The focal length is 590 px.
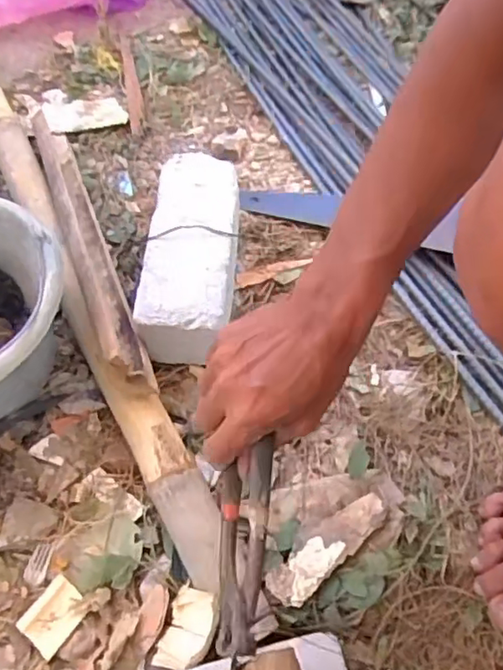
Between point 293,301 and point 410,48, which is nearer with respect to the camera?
point 293,301

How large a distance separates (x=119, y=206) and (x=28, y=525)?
441 millimetres

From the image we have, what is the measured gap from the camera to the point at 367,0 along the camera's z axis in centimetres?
113.0

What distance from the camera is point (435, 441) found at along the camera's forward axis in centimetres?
65.2

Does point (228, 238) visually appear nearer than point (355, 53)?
Yes

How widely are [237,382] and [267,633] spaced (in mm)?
279

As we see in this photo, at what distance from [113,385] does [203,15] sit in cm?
81.0

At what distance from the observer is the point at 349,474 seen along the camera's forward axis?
637 mm

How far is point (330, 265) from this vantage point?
410 millimetres

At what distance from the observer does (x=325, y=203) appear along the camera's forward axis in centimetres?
81.8

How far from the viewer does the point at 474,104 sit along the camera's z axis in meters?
0.343

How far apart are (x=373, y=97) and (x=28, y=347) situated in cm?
69.1

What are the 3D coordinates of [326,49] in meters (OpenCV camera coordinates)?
(0.134, -0.510, 1.037)

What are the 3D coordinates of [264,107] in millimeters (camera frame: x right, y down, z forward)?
(22, -374, 954)

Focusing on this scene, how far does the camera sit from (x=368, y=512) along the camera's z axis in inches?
24.05

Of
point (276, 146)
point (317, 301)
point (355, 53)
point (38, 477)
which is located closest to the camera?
point (317, 301)

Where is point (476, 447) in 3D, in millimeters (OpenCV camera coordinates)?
(242, 121, 651)

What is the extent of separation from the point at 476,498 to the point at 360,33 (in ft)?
2.782

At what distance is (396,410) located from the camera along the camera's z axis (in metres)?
0.663

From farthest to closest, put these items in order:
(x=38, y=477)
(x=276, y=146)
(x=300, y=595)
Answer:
(x=276, y=146)
(x=38, y=477)
(x=300, y=595)

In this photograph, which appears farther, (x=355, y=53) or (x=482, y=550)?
(x=355, y=53)

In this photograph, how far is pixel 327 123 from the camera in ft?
2.997

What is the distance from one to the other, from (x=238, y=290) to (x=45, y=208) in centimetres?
28.1
